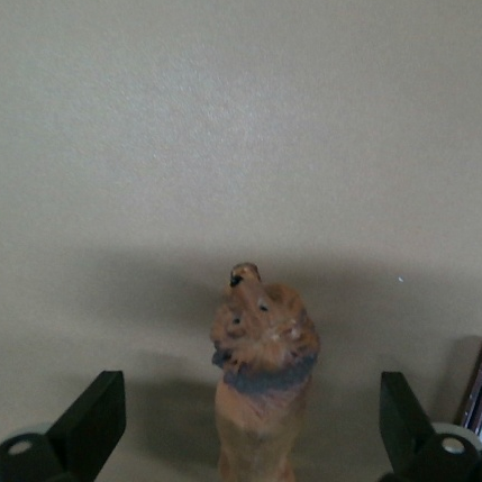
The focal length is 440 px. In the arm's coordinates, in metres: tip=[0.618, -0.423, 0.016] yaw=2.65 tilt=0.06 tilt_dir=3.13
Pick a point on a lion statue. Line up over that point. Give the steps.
Lion statue: pixel (261, 392)
Going straight down, the gripper lands at: (253, 381)
Gap right in the image ≈ 0.002 m
Gap up in the image ≈ 0.008 m (measured in the arm's xy plane; from this camera angle, the point appears below the landing spot)
Image right, in the arm's axes = (cos(yaw), sin(yaw)) = (cos(2.65), sin(2.65)) = (-0.882, 0.472)
Image up, in the arm's axes = (-sin(yaw), cos(yaw)) = (-0.472, -0.882)
Move = gap right · image right + gap up · image up = 0.002 · (-0.882, 0.472) + 0.008 · (-0.472, -0.882) = (-0.006, -0.006) m
New position = tip + move = (0.618, -0.423) + (-0.006, -0.006) = (0.612, -0.429) m
Distance to move = √((-0.006)² + (-0.006)²) = 0.008 m
Lined up before the move (within 0.02 m)? 0.008 < 0.02, so yes
